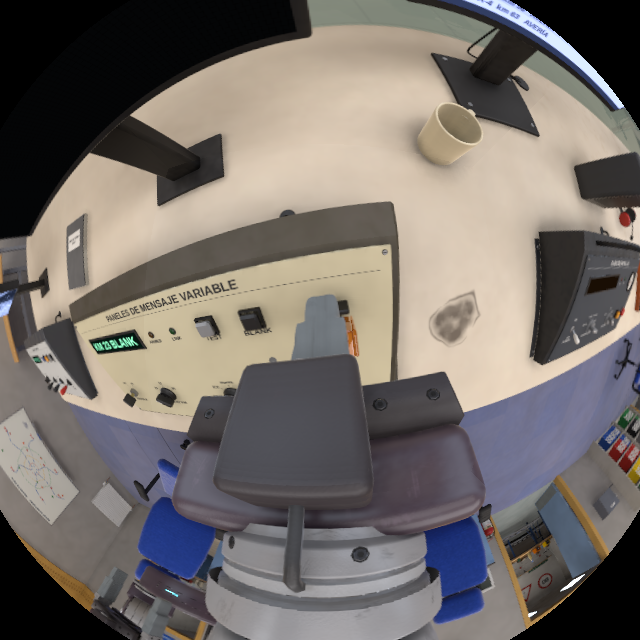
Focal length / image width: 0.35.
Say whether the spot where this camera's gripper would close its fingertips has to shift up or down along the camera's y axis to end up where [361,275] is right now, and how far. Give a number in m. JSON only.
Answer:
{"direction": "up", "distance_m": 0.039}

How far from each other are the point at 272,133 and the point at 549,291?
61.8cm

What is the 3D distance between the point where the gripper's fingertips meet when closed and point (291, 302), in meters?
0.090

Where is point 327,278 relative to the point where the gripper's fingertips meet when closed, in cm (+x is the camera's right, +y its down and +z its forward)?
(0.5, -3.6, 6.6)

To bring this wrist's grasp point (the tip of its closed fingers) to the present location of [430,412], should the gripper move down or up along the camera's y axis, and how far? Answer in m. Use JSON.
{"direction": "down", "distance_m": 0.033}

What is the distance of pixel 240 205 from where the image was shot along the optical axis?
0.327 m

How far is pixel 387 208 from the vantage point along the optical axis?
0.193 meters

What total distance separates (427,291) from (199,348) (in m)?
0.365

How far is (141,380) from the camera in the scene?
0.343m

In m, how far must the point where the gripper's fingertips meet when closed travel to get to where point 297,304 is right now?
0.089

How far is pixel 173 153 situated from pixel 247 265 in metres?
0.250

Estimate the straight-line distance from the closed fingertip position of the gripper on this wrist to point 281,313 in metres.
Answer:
0.101

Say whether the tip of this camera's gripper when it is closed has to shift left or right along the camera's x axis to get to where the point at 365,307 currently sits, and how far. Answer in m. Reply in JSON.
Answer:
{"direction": "right", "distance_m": 0.047}

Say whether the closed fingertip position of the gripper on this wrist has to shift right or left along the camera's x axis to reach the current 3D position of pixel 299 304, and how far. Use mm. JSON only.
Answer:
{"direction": "left", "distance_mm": 25}

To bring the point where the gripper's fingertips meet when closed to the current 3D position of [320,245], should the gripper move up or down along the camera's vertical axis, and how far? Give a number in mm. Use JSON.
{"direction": "up", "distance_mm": 66}

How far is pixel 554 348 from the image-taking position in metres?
0.289

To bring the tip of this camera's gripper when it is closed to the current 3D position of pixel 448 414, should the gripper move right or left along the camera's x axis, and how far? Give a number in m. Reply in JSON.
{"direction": "right", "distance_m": 0.036}

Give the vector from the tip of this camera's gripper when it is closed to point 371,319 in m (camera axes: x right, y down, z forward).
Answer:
(0.056, 0.005, 0.094)

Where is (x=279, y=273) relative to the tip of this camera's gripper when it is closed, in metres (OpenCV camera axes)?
(-0.044, -0.041, 0.063)

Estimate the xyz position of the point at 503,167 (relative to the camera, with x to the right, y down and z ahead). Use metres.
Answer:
(0.362, -0.301, 0.262)
